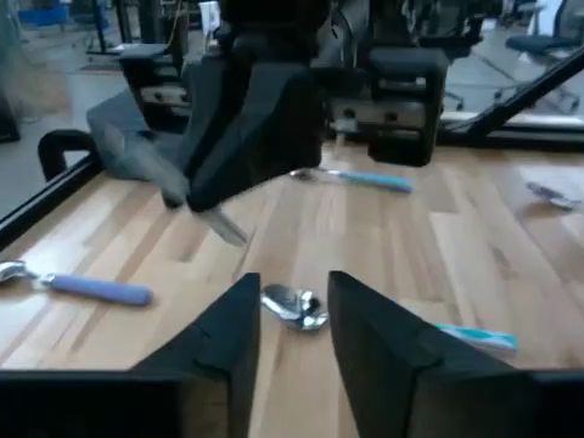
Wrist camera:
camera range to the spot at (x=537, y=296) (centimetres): 33
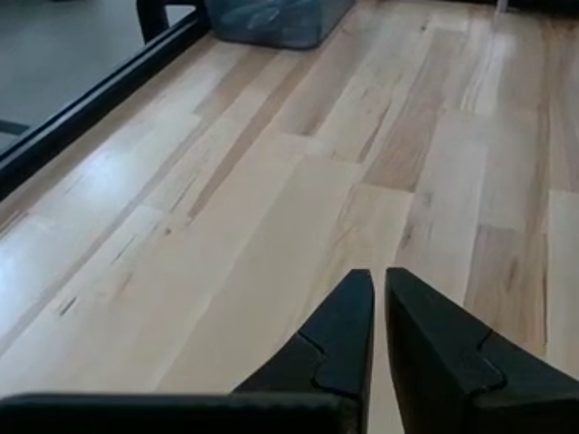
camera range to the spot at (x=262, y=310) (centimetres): 28
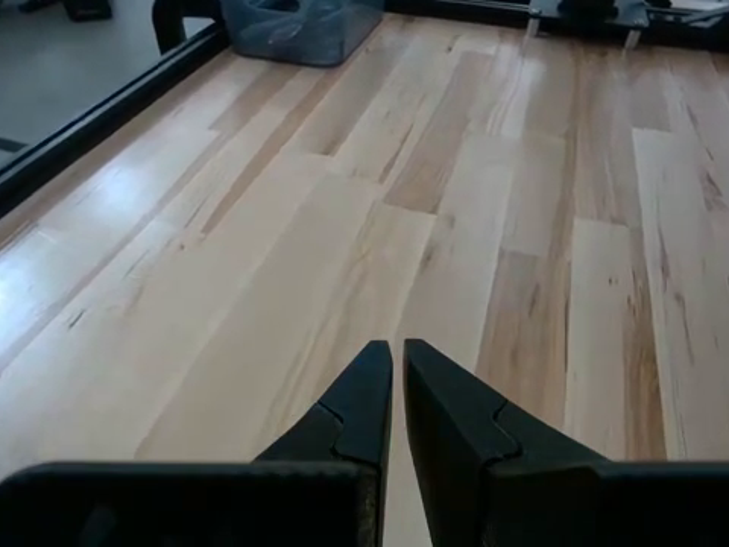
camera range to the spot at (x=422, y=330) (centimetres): 26
